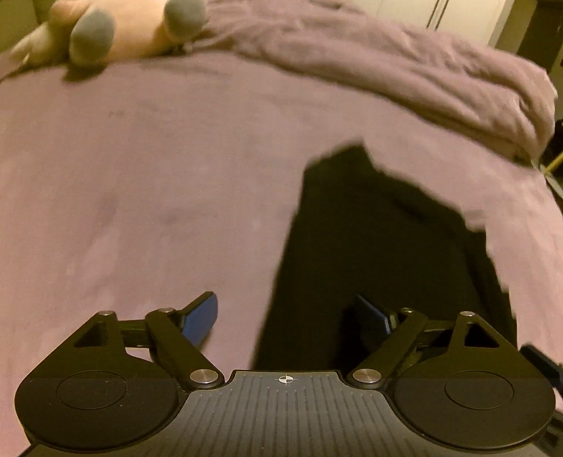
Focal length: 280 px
the spot at pixel x=359, y=80 depth (from camera) (millimeters) = 487
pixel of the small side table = not in the image
measured depth of the purple bed sheet located at x=136, y=170 (millimeters) = 259
depth of the spot at pixel x=455, y=75 (millimeters) = 473
